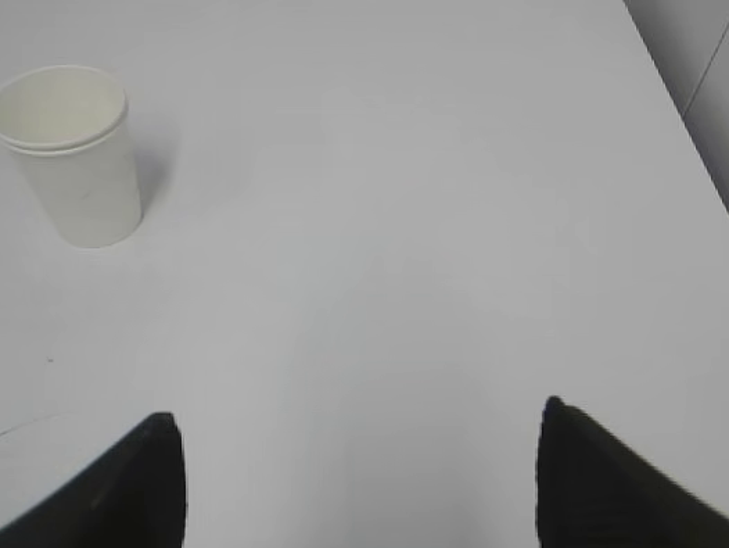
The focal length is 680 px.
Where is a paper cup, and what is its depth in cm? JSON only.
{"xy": [58, 117], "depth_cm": 41.8}
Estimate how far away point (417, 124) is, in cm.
53.0
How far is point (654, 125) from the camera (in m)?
0.54
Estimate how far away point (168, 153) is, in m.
0.49
